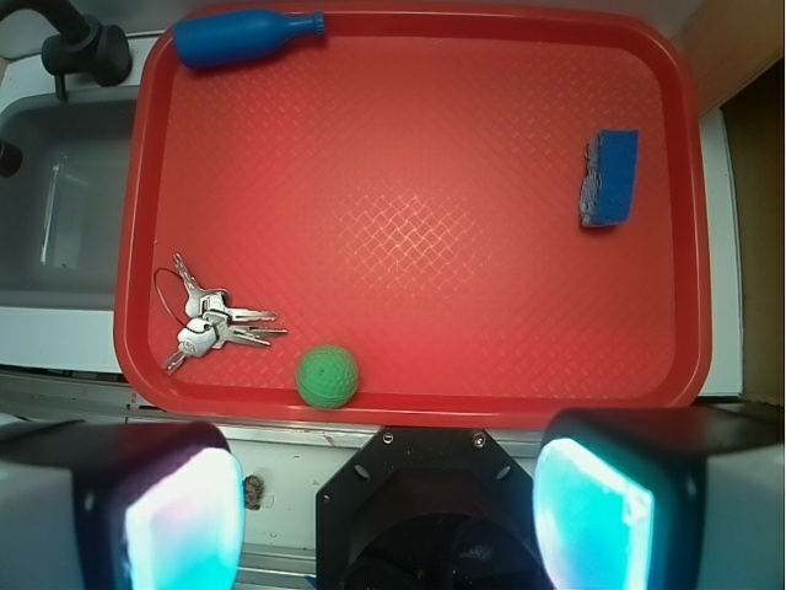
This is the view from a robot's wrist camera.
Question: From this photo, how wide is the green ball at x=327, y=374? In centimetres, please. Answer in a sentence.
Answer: The real-world width of the green ball at x=327, y=374 is close to 4.1 cm.

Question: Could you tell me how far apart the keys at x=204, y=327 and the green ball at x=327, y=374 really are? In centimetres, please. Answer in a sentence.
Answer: The real-world distance between the keys at x=204, y=327 and the green ball at x=327, y=374 is approximately 9.8 cm.

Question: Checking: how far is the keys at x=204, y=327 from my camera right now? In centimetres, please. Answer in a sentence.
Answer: From the viewpoint of this photo, the keys at x=204, y=327 is 28.5 cm away.

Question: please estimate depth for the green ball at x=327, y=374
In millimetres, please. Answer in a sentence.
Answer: The range from the camera to the green ball at x=327, y=374 is 260 mm.

